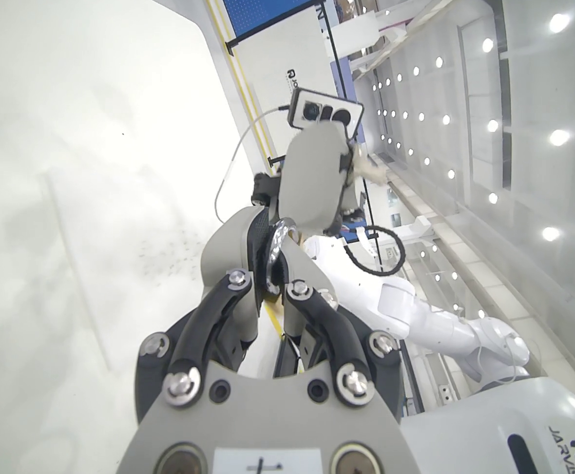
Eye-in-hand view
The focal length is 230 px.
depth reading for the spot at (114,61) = 0.9 feet
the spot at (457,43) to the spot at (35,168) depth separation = 12.0 feet
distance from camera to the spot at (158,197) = 1.0 feet
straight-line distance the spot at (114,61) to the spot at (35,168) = 0.6 feet
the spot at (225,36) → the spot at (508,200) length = 16.9 feet
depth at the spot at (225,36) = 8.2 feet
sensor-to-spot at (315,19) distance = 7.8 feet
